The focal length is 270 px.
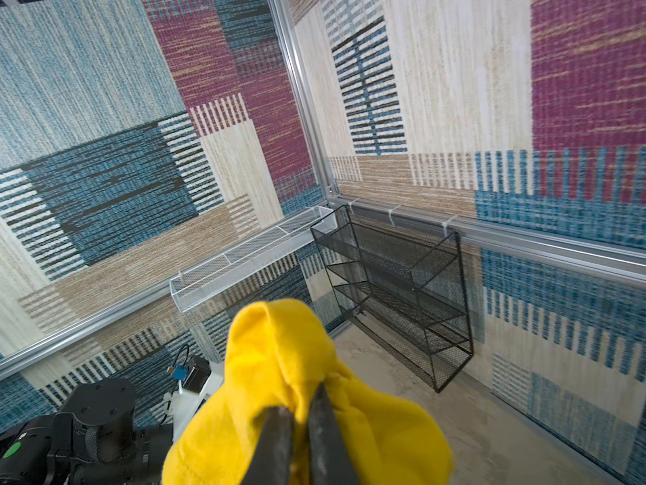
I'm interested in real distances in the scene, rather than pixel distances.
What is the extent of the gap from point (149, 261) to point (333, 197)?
0.506 m

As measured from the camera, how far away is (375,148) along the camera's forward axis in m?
0.605

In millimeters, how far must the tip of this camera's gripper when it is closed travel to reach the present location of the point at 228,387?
23

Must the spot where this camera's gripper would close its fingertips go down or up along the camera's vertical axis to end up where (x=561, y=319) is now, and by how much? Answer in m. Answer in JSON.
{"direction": "down", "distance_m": 0.064}

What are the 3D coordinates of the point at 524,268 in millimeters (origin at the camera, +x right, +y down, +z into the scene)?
(323, 40, 475)

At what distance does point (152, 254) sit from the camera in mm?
617

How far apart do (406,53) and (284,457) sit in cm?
52.8

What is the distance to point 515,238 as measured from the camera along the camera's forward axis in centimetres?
41.8

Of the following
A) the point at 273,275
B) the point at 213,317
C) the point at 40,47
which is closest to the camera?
the point at 40,47

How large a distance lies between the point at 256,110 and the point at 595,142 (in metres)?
0.615

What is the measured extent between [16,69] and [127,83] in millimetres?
168

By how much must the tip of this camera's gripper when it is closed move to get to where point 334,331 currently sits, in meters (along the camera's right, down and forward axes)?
(0.043, 0.237, 0.854)

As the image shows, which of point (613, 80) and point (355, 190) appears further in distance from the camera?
point (355, 190)

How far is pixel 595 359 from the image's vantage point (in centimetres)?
45.1

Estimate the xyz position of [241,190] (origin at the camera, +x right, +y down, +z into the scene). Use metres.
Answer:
(-0.217, -0.129, 0.697)

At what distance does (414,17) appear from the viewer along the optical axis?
1.354 ft

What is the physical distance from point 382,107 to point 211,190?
16.82 inches

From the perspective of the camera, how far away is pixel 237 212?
70.5 centimetres

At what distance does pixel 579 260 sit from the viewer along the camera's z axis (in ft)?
1.199

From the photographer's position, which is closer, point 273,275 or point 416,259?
point 416,259

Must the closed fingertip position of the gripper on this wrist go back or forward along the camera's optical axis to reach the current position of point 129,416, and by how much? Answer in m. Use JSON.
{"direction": "forward", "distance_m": 0.186}

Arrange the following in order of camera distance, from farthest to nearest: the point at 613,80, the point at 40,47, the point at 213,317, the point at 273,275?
the point at 273,275, the point at 213,317, the point at 40,47, the point at 613,80

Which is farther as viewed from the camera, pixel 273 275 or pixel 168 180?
pixel 273 275

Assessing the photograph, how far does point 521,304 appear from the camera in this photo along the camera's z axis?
0.510 m

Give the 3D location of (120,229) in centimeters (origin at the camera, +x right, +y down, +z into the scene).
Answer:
(-45.4, -2.7, 57.0)

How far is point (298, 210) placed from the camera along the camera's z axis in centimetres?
80.4

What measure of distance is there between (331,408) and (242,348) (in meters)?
0.033
